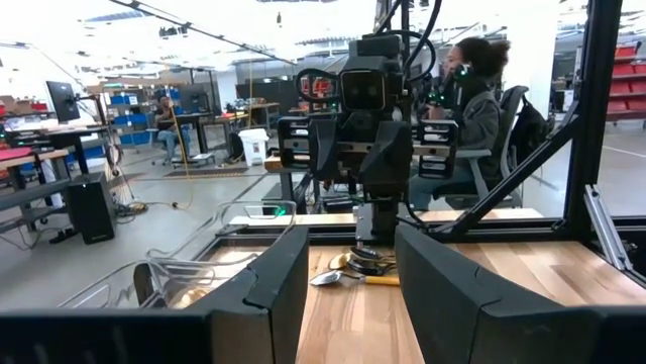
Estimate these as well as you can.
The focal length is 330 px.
In camera coordinates, pixel <174, 48> has a depth of 4.88 m.
In camera coordinates, pixel <148, 31> has a depth of 4.71 m.
In camera coordinates, pixel <144, 162> has a depth of 5.31 m.
